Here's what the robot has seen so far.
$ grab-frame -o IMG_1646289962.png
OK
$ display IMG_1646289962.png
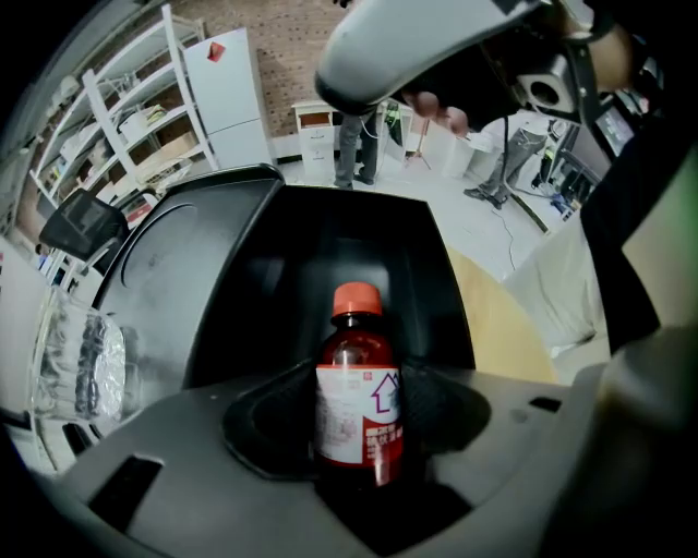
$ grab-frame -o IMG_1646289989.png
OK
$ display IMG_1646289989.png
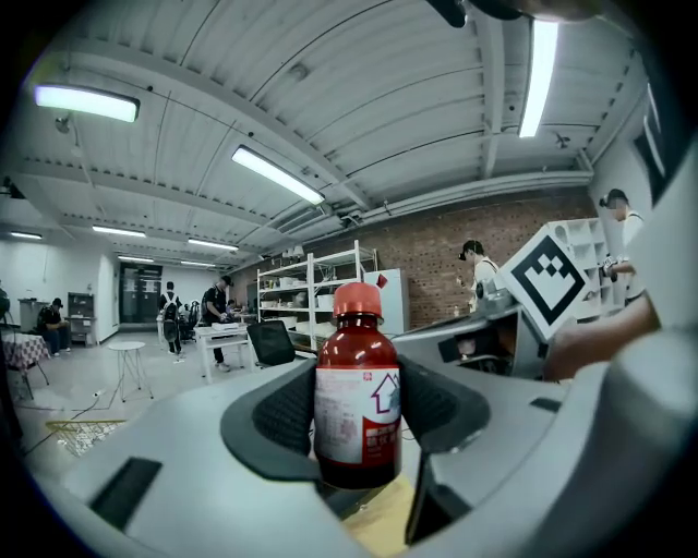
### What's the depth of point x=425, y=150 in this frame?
~1.7 m

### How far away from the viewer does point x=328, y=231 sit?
~3.4 m

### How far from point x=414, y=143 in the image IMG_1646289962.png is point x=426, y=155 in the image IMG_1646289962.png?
~0.3 m

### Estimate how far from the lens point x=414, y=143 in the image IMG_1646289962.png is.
~2.0 m

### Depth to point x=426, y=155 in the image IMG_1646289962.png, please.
~2.0 m

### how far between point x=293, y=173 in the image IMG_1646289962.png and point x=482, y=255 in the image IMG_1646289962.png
~2.1 m

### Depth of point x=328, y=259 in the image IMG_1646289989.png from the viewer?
~2.6 m

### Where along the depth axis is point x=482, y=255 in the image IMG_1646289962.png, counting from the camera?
~1.2 m

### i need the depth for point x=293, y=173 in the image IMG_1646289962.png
~1.7 m

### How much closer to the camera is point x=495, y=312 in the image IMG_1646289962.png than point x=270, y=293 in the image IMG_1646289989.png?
4.1 m

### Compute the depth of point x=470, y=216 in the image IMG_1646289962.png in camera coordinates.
~1.4 m

